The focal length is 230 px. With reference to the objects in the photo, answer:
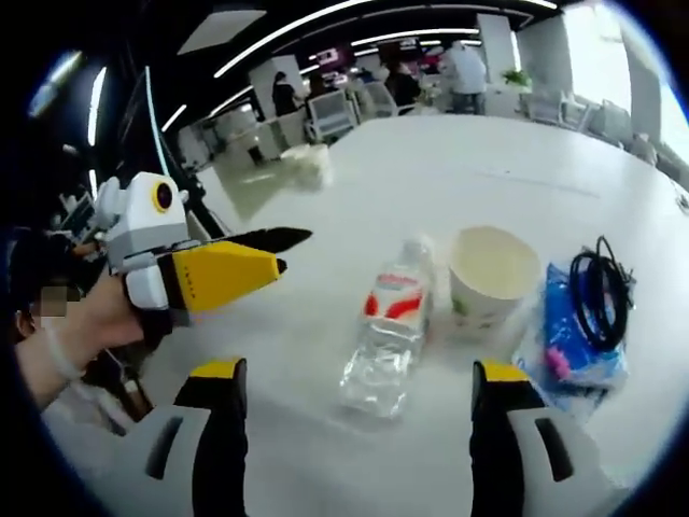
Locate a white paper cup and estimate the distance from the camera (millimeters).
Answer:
[492, 276], 130 millimeters

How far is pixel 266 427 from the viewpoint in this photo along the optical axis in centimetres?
16.2

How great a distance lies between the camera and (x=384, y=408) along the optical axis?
5.96 inches

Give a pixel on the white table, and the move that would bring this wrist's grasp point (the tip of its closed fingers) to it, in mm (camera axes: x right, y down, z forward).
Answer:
(453, 171), offset (179, -231, 260)

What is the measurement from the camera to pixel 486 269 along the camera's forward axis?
0.136 m

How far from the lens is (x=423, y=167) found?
42.6 cm

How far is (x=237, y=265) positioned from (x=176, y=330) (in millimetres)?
353

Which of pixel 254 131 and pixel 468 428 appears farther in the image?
pixel 254 131

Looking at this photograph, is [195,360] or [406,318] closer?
[406,318]

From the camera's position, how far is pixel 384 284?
180 millimetres

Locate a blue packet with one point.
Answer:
(575, 339)

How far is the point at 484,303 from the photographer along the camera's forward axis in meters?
0.127

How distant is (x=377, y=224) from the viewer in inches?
12.83

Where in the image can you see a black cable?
(598, 285)

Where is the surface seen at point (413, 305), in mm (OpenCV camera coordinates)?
(43, 31, 161)

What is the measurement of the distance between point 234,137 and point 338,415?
16.804 ft

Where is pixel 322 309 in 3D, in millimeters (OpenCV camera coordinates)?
(-36, 51, 246)

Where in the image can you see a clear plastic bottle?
[392,324]

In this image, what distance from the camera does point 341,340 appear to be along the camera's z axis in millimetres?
214

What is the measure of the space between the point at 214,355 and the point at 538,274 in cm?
34.2

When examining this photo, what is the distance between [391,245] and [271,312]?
17.2cm

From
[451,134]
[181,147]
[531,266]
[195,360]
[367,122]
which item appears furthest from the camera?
[181,147]
